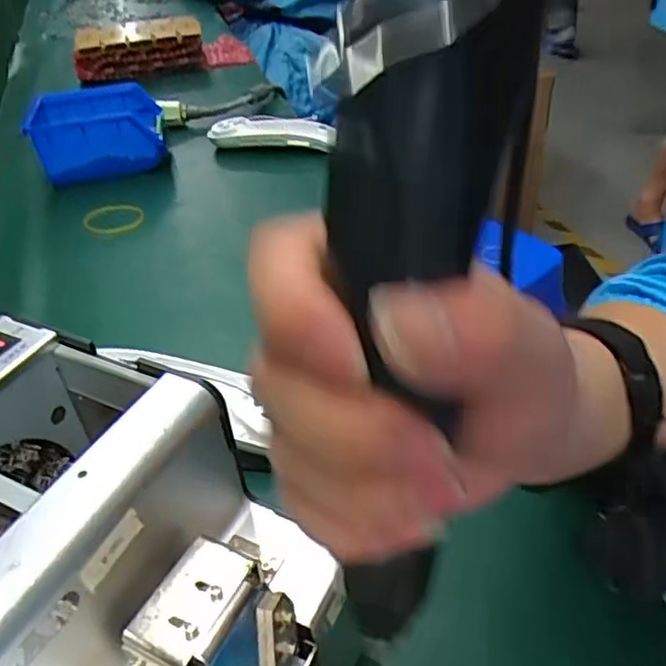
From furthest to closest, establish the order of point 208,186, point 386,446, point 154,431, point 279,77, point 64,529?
point 279,77 → point 208,186 → point 154,431 → point 64,529 → point 386,446

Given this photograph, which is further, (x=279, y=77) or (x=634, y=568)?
(x=279, y=77)

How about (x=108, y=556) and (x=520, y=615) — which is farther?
(x=520, y=615)

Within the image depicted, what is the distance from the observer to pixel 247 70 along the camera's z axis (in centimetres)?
103.5

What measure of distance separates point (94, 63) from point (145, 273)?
0.546 m

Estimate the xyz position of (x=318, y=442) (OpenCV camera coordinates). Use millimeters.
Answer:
(-3, 26, 159)

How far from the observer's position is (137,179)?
0.722 metres

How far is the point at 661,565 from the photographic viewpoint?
246 mm

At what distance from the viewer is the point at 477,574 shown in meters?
0.304

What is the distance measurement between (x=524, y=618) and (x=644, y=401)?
4.52 inches

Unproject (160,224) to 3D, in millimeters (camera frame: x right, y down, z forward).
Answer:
(-172, -108, 662)

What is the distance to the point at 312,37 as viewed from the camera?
1438 millimetres

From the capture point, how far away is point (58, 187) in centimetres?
71.2

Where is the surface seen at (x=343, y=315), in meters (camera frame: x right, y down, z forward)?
(0.002, -0.004, 0.150)

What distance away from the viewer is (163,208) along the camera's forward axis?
69.1 centimetres

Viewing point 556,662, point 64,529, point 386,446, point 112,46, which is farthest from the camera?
point 112,46

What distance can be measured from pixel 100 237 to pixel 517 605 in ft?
1.698

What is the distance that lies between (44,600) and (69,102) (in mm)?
683

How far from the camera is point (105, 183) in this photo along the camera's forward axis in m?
0.720

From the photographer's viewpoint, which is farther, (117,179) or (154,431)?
(117,179)

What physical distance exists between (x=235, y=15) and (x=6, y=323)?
4.475 ft

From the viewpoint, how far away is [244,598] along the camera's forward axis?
23.0cm
